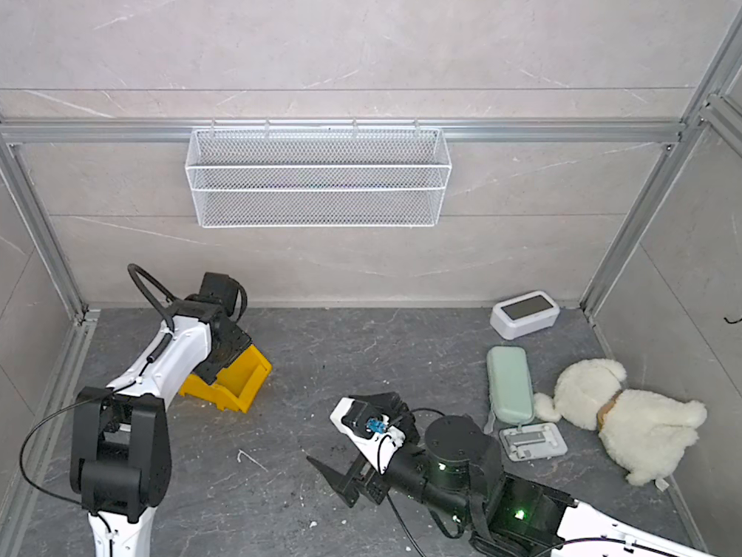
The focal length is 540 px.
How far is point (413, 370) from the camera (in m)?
1.124
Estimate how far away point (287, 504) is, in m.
0.929
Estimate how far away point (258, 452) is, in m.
0.997
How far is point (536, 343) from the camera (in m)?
1.172
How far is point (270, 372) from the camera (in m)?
1.097
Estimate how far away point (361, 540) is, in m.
0.891
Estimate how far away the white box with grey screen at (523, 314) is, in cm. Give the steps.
Endpoints: (490, 325), (556, 303)
Actual size: about 15.6 cm
Apparent size = sqrt((556 - 490)^2 + (325 - 303)^2) = 70 px
Depth = focal length * actual size / apparent size = 540 * 15.6 / 70 = 120.3 cm
